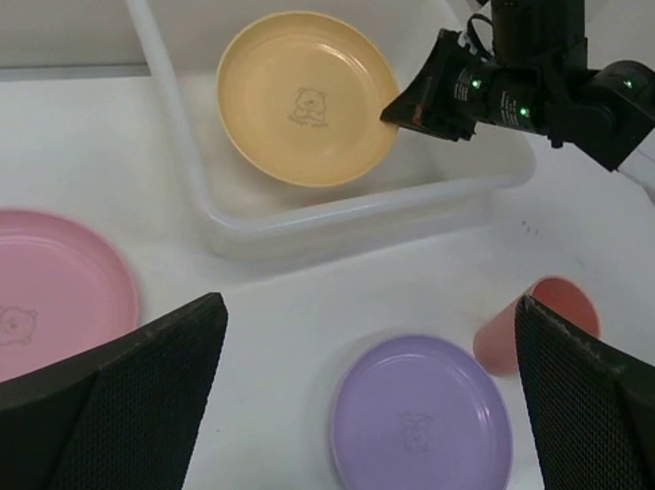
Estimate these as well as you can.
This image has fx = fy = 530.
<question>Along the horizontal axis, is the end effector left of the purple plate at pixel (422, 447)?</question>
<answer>yes</answer>
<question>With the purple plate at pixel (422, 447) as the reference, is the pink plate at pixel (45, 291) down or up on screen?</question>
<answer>up</answer>
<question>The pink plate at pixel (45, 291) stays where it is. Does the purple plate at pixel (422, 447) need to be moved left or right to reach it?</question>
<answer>left</answer>
